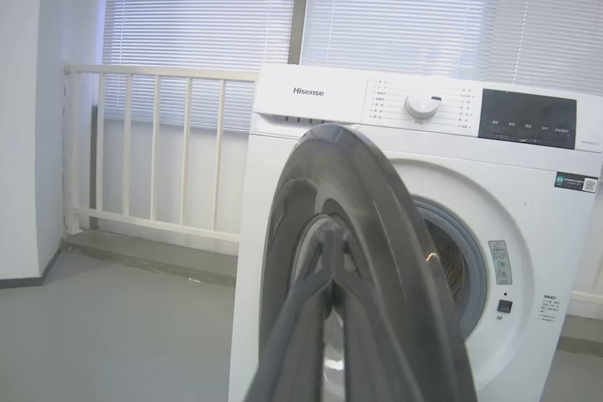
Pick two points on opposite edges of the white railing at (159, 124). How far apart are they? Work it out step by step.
Actual size ~ 83.6 cm
Opposite edges: (154, 228), (162, 67)
Apparent size = sqrt((162 - 154)**2 + (228 - 67)**2) = 161 px
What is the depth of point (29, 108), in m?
1.104
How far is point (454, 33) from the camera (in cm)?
119.0
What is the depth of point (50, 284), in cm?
122.9
